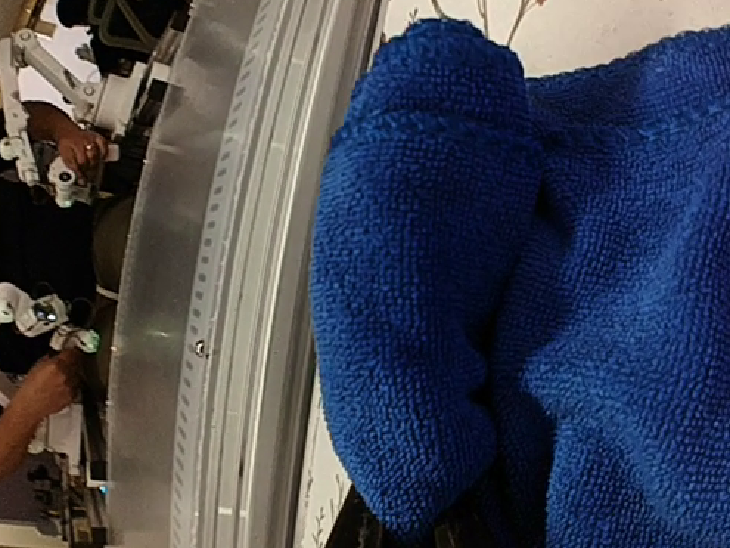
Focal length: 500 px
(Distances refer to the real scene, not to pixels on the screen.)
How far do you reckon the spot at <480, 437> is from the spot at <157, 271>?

413 millimeters.

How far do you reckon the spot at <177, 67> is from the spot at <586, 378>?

673 millimeters.

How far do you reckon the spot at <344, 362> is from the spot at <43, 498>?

3705 millimeters.

